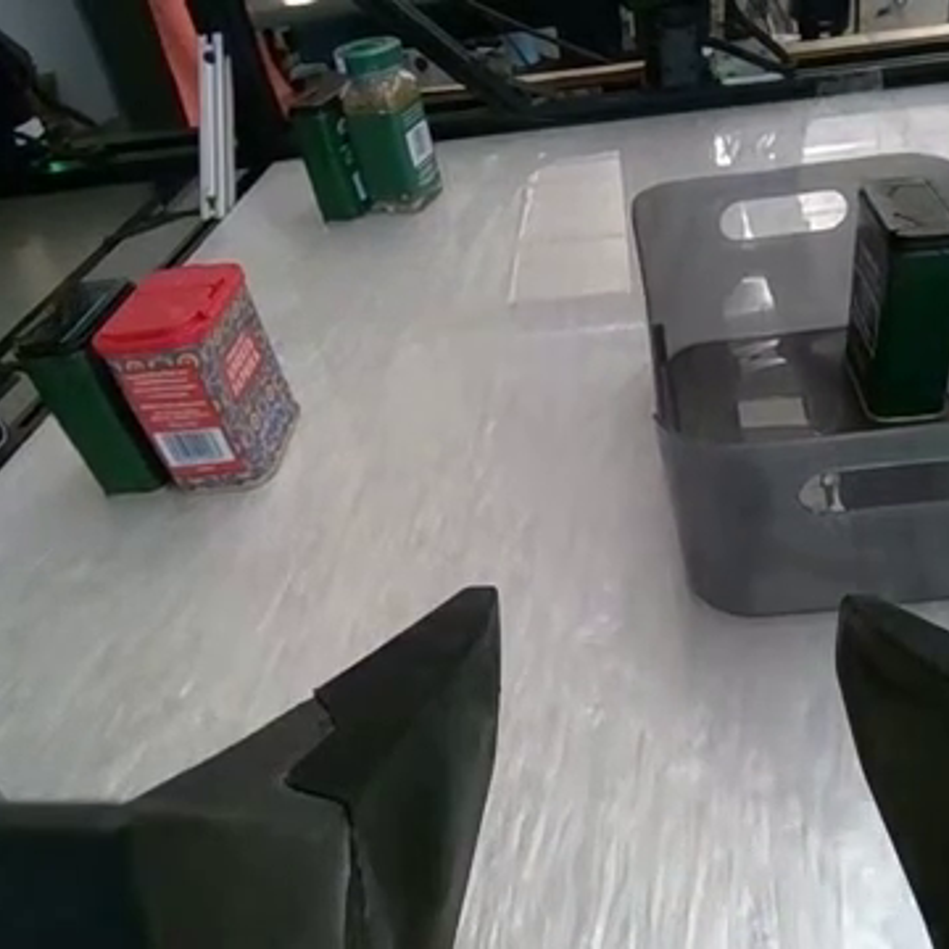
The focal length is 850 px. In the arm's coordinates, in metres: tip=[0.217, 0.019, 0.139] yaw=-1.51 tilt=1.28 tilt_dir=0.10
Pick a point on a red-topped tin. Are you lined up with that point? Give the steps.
Red-topped tin: pixel (193, 370)
Spot straight below the gripper: below the image
Gap right in the image ≈ -0.185 m
Gap up in the image ≈ 0.225 m
Image right, in the arm's axes = (cos(yaw), sin(yaw)) = (cos(-1.51), sin(-1.51)) = (0.061, -0.998)
Image up, in the arm's axes = (-sin(yaw), cos(yaw)) = (0.998, 0.061)
Move = gap right × image right + gap up × image up = -0.185 × (0.061, -0.998) + 0.225 × (0.998, 0.061) = (0.213, 0.198) m
Goal = tip + move = (0.217, 0.019) + (0.213, 0.198) = (0.430, 0.217) m
Distance to move = √(0.213² + 0.198²) = 0.291 m
Lined up (within 0.02 m)? 0.291 ≥ 0.02, so no
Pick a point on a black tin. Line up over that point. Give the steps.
Black tin: pixel (83, 396)
Spot straight below the gripper: below the image
Gap right in the image ≈ -0.237 m
Gap up in the image ≈ 0.227 m
Image right, in the arm's axes = (cos(yaw), sin(yaw)) = (cos(-1.51), sin(-1.51)) = (0.061, -0.998)
Image up, in the arm's axes = (-sin(yaw), cos(yaw)) = (0.998, 0.061)
Move = gap right × image right + gap up × image up = -0.237 × (0.061, -0.998) + 0.227 × (0.998, 0.061) = (0.212, 0.250) m
Goal = tip + move = (0.217, 0.019) + (0.212, 0.250) = (0.429, 0.269) m
Distance to move = √(0.212² + 0.250²) = 0.328 m
Already lined up (within 0.02 m)? 0.328 ≥ 0.02, so no
